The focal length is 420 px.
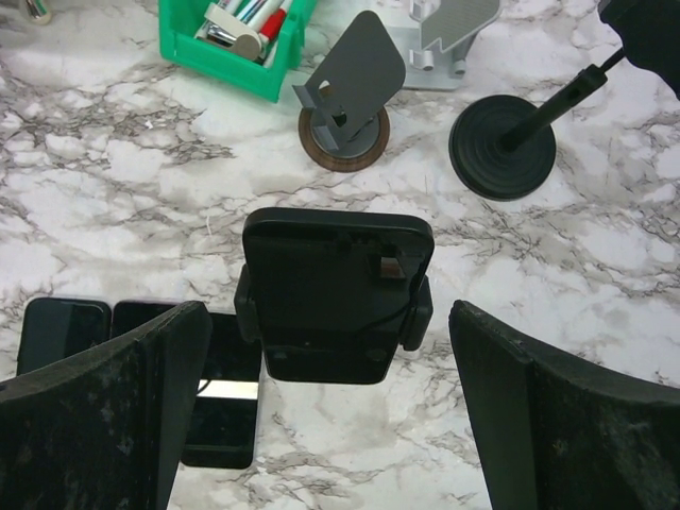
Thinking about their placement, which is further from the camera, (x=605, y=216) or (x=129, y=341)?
(x=605, y=216)

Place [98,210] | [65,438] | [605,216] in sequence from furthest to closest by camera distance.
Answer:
[605,216] → [98,210] → [65,438]

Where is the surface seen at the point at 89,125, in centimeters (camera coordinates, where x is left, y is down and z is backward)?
(25.3, -13.2, -41.1)

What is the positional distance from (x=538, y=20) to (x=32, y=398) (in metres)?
0.56

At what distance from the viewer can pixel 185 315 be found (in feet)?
0.42

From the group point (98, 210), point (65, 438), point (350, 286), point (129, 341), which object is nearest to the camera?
point (65, 438)

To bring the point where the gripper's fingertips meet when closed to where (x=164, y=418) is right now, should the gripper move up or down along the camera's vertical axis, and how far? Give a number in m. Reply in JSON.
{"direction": "down", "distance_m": 0.024}

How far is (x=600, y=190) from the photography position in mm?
449

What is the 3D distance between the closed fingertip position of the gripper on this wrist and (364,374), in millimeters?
102

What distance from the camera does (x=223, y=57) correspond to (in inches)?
15.04

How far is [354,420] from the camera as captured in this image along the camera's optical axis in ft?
1.34

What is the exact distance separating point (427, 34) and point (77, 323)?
1.401ft

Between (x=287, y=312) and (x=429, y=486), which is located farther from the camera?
(x=429, y=486)

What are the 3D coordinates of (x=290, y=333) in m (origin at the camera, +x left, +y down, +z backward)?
(0.026, 0.036, -0.202)

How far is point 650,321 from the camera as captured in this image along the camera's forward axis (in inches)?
17.35

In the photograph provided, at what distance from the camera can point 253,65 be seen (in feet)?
1.25

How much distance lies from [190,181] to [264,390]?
0.717 ft

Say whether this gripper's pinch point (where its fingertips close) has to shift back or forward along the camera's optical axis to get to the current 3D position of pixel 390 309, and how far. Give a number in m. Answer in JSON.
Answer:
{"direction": "forward", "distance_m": 0.035}

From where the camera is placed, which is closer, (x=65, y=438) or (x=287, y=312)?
(x=65, y=438)

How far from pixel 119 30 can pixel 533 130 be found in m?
0.42

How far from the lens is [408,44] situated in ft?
1.45

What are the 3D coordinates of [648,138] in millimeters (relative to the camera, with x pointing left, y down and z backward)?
(-341, -133, -459)

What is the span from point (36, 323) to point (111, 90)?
0.24 metres

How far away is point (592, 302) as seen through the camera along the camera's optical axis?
0.44 metres

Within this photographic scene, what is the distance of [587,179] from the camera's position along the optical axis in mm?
449

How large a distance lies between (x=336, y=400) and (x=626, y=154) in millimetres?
411

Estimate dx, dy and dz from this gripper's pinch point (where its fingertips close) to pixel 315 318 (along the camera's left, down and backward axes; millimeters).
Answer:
(7, 8, -42)
